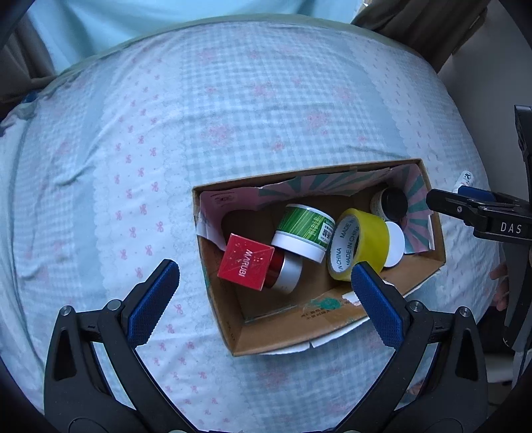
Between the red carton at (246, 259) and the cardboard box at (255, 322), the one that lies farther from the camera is the cardboard box.
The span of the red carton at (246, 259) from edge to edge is 4.0 cm.
